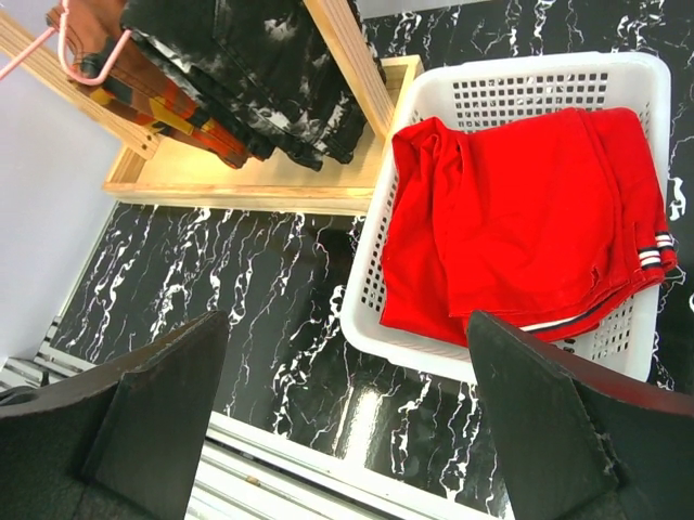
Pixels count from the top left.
What is the depth value of pixel x=104, y=153, in millimetres? -> Approximately 882 millimetres.
For this image, determine the depth of pixel x=472, y=91. [millimetres] -> Approximately 503 millimetres.
I want the one farther from the camera, pixel x=267, y=185 or pixel x=337, y=131. -> Pixel x=267, y=185.
